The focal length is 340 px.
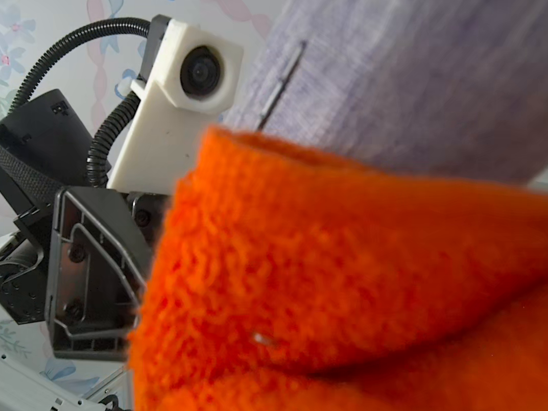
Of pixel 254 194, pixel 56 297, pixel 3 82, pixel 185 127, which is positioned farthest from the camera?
pixel 3 82

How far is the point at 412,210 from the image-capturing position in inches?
2.20

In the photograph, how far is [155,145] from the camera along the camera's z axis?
0.516 ft

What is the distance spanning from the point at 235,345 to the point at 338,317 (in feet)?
0.06

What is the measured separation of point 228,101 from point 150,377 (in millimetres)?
125

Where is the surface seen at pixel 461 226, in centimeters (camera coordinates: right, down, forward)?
(2.8, 0.3, 5.8)

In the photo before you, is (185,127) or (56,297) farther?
(185,127)

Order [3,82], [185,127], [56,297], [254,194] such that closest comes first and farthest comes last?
1. [254,194]
2. [56,297]
3. [185,127]
4. [3,82]

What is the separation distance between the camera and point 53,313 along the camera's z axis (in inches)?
4.66

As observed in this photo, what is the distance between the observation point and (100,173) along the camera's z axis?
0.16m

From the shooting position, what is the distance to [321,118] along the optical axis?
66mm

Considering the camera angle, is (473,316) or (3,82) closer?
(473,316)

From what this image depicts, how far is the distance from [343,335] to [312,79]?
42mm

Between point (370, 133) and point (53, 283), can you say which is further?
point (53, 283)

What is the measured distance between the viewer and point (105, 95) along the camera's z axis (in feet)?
1.88

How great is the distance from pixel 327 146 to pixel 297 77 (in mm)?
14

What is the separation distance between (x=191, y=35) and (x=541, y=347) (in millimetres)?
137

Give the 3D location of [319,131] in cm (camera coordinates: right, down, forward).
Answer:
(0.8, -1.3, 6.6)

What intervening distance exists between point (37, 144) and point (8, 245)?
89mm

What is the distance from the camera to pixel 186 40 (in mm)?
137

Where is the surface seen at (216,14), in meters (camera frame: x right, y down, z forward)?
(-0.112, -0.330, 0.642)

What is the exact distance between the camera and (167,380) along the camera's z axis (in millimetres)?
57

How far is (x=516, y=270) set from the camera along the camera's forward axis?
6.1 centimetres
